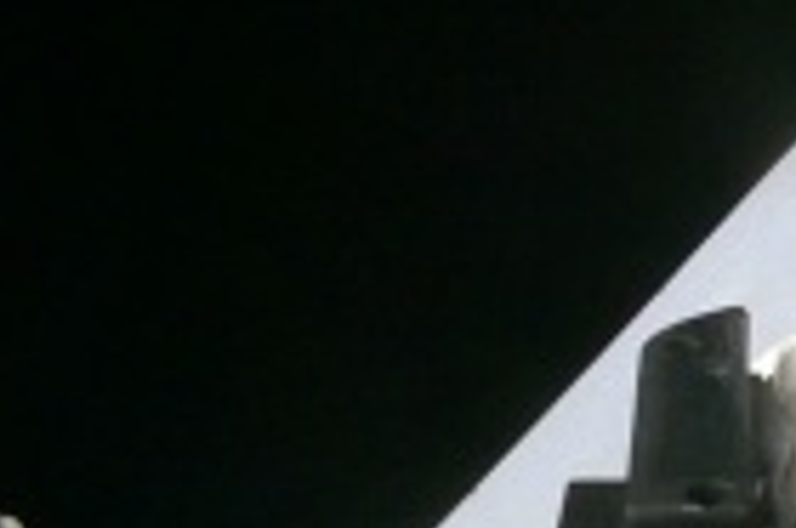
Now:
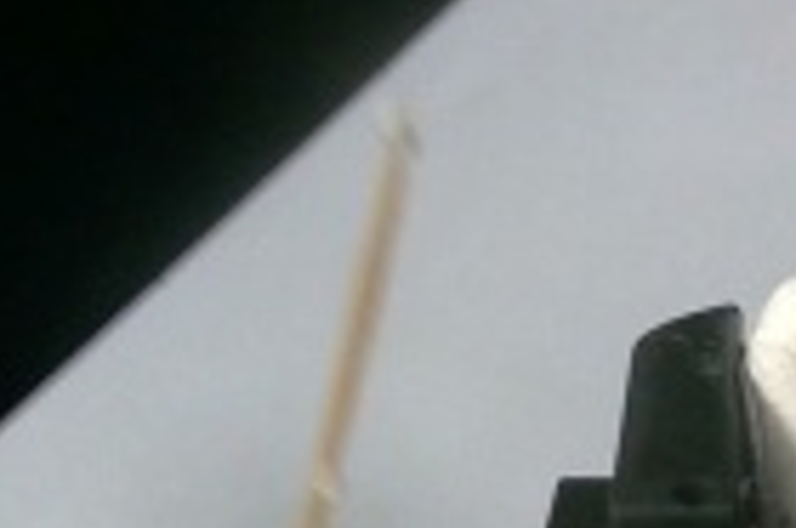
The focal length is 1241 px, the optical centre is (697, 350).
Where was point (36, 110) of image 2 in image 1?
[336, 349]
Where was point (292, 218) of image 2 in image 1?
[589, 426]
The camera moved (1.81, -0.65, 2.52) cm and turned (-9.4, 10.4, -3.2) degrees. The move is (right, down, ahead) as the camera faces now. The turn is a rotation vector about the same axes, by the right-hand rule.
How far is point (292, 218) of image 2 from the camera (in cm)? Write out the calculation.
In image 1: (589, 426)
Lens distortion: small
Corrected for the turn = (589, 426) rotated by (9.4, -10.4, 3.2) degrees = (356, 208)
Shift in x = 356 - 292 = 64 px
Pixels from centre = 356 - 697 = -341 px
Depth = (focal length · move right - pixels from centre · move ahead) / shift = (1241 · 1.81 - (-341) · 2.52) / 64 = (2246.21 - (-859.32)) / 64 = 3105.53 / 64 = 48.5 cm
